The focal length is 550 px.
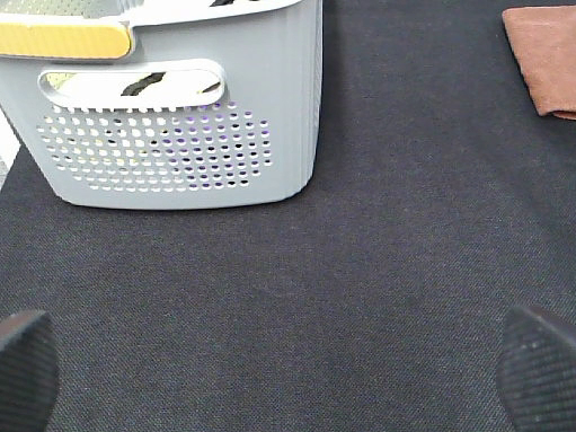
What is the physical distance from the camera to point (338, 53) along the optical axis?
1.796 ft

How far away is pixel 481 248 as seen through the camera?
399 millimetres

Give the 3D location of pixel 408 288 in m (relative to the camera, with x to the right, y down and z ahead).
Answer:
(0.082, 0.049, 0.382)

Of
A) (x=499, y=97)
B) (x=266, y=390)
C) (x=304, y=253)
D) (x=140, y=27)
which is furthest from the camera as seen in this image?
(x=499, y=97)

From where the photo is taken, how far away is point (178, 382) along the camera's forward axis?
0.35 metres

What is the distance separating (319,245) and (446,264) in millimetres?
90

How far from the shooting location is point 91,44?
11.65 inches

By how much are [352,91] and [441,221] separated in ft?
0.53

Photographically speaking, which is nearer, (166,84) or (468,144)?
(166,84)

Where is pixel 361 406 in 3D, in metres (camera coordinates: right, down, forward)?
(0.043, 0.113, 0.335)

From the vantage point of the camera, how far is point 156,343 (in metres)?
0.37

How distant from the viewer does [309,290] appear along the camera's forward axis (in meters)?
0.39

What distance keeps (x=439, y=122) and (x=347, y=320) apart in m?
0.21

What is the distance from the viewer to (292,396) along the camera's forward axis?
341 mm

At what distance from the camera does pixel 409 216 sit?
41.9cm

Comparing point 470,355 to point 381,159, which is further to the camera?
point 381,159

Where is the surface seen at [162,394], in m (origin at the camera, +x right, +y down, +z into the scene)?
(-0.077, 0.109, 0.345)

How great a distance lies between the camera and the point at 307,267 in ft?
1.30

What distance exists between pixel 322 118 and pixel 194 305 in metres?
0.21

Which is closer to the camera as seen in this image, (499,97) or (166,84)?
(166,84)

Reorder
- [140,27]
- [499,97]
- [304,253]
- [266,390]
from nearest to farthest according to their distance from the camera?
[140,27], [266,390], [304,253], [499,97]

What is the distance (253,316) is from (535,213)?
8.73 inches

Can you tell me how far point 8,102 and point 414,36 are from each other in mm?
386
